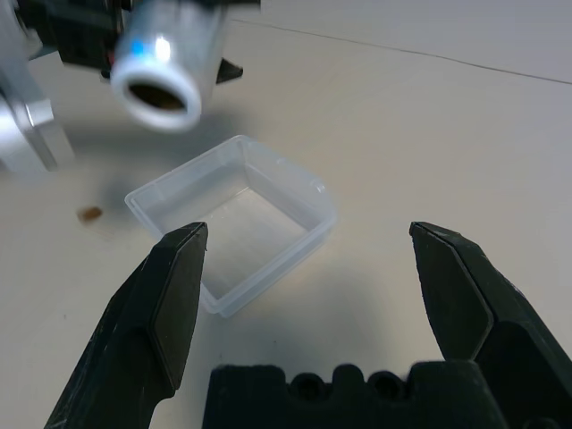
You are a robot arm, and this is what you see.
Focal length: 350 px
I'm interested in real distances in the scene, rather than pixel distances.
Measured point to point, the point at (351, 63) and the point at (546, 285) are 34.4 centimeters apart.
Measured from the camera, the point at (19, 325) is 22.9 centimeters away.
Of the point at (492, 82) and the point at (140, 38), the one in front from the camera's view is the point at (140, 38).
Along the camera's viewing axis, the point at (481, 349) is 7.9 centimeters out.
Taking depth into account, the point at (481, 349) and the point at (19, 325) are 26.6 centimeters apart.
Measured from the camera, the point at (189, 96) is 18.8 centimeters away.
